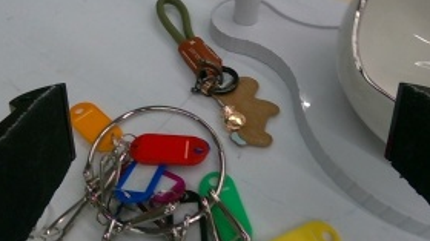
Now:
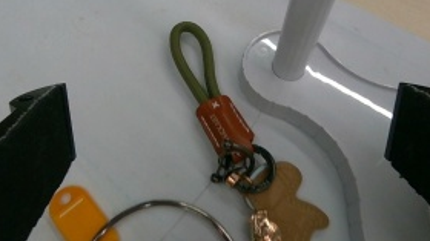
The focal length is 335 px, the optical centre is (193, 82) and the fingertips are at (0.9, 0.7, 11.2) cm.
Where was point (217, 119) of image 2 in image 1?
[194, 50]
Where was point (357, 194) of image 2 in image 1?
[297, 86]
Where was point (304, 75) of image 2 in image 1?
[257, 22]
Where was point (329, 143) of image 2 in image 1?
[276, 60]
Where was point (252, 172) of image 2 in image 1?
[222, 83]
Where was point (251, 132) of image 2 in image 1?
[219, 59]
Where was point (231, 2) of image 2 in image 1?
out of view
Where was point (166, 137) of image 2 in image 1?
[154, 69]
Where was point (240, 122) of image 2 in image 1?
[211, 53]
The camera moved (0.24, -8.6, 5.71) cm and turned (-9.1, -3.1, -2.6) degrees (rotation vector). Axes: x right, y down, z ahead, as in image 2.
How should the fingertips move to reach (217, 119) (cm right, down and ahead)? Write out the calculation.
Same point in image 1: (194, 50)
Lens distortion: small
Corrected for the turn = (194, 50) rotated by (9.1, 3.1, 2.6) degrees = (215, -5)
Shift in y = -5 - 119 = -124 px
Pixels from centre = -5 - 82 = -87 px
Depth = (focal length · move down - pixels from centre · move ahead) / shift = (335 · (-8.6) - (-87) · 5.71) / (-124) = (-2881 - (-496.77)) / (-124) = -2384.23 / (-124) = 19.2 cm
Right of the camera = (x - centre x) · depth / focal length = (217 - 193) · 19.2 / 335 = 1.4 cm
Down from the camera = (y - centre y) · depth / focal length = (119 - 82) · 19.2 / 335 = 2.1 cm
Offset = (right, down, depth) - fingertips = (1.4, 2.1, 19.2) - (0.9, 0.7, 11.2) = (0.5, 1.4, 8.0) cm
If I closed now, would that point be between the fingertips? no
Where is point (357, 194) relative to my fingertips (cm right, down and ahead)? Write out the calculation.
Same point in image 1: (297, 86)
Lens distortion: small
Corrected for the turn = (297, 86) rotated by (9.1, 3.1, 2.6) degrees = (319, 37)
Shift in y = 37 - 194 = -157 px
Pixels from centre = 37 - 82 = -45 px
Depth = (focal length · move down - pixels from centre · move ahead) / shift = (335 · (-8.6) - (-45) · 5.71) / (-157) = (-2881 - (-256.95)) / (-157) = -2624.05 / (-157) = 16.7 cm
Right of the camera = (x - centre x) · depth / focal length = (357 - 193) · 16.7 / 335 = 8.2 cm
Down from the camera = (y - centre y) · depth / focal length = (194 - 82) · 16.7 / 335 = 5.6 cm
Offset = (right, down, depth) - fingertips = (8.2, 5.6, 16.7) - (0.9, 0.7, 11.2) = (7.3, 4.9, 5.5) cm
If I closed now, would that point be between the fingertips? no
